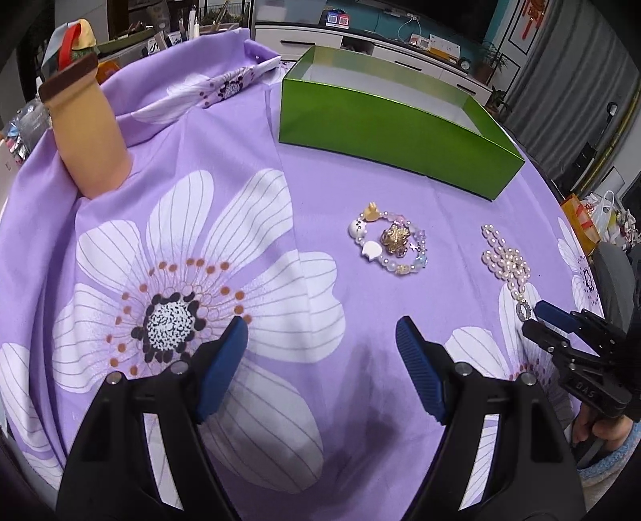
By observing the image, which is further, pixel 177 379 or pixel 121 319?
pixel 121 319

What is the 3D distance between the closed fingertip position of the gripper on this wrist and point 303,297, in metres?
0.027

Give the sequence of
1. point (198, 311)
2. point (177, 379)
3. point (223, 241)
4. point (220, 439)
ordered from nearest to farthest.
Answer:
point (177, 379)
point (220, 439)
point (198, 311)
point (223, 241)

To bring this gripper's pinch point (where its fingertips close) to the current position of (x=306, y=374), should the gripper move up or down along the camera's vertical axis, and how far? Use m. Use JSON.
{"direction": "down", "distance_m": 0.035}

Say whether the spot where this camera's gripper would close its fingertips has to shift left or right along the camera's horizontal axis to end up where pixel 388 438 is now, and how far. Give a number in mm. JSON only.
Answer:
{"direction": "right", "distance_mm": 42}

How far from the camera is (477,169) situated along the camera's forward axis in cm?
22.0

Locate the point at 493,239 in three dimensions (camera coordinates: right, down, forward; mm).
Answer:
(182, -16, 213)

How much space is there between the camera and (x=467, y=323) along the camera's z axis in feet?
0.539

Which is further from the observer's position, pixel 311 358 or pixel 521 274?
pixel 521 274

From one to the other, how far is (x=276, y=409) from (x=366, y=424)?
0.178ft

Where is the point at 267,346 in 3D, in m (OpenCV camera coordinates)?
(-0.031, 0.054, 0.136)

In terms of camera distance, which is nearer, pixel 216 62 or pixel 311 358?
pixel 311 358

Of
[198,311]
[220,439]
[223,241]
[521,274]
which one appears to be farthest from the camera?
[521,274]

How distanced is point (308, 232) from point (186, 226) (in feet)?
0.309

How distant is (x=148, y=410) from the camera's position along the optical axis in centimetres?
5.5

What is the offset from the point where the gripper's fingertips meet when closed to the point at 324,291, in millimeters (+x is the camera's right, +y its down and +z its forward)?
(3, -10, 30)

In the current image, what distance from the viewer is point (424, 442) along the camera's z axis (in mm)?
115

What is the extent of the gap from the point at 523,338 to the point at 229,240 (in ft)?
0.892

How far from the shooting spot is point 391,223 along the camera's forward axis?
200 mm

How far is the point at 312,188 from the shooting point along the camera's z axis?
205 millimetres

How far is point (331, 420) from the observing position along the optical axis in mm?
119

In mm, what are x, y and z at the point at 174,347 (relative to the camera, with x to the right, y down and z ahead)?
(-87, 56, 121)

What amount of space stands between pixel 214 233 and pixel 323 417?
144 mm

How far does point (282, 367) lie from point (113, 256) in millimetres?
153

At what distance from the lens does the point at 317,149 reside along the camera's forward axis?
0.236m

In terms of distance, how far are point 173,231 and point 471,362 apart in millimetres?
247

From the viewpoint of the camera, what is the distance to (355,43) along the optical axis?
1289mm
